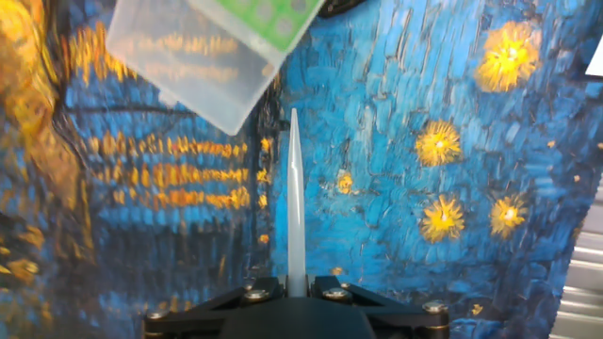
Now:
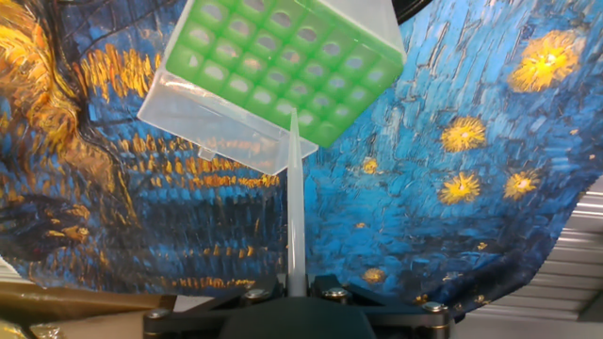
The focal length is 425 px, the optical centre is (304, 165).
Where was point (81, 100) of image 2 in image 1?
[62, 85]
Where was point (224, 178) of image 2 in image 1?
[191, 194]
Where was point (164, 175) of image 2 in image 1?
[128, 188]
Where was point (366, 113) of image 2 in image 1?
[338, 112]
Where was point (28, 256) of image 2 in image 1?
out of view
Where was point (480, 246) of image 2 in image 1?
[474, 310]
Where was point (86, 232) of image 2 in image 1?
[34, 268]
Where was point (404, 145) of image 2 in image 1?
[379, 155]
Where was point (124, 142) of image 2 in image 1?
[95, 141]
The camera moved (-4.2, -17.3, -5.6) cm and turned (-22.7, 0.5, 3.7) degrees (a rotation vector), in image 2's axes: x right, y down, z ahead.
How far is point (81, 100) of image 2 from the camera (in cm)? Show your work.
Match in image 1: (62, 85)
Lens distortion: small
Without the rotation = (62, 85) rotated by (22.7, -0.5, -3.7) degrees = (4, -95)
Disparity in y = -95 - 100 = -195 px
Pixels from centre = -95 - 165 = -260 px
Depth = (focal length * move down - pixels from centre * move ahead) / disparity = (425 * (-17.3) - (-260) * (-5.6)) / (-195) = (-7352.5 - 1456) / (-195) = -8808.5 / (-195) = 45.2 cm
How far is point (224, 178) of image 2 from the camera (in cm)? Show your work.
Match in image 1: (191, 194)
Lens distortion: small
Without the rotation = (191, 194) rotated by (22.7, -0.5, -3.7) degrees = (178, 28)
Disparity in y = 28 - 178 = -150 px
Pixels from centre = 28 - 165 = -137 px
Depth = (focal length * move down - pixels from centre * move ahead) / disparity = (425 * (-17.3) - (-137) * (-5.6)) / (-150) = (-7352.5 - 767.2) / (-150) = -8119.7 / (-150) = 54.1 cm
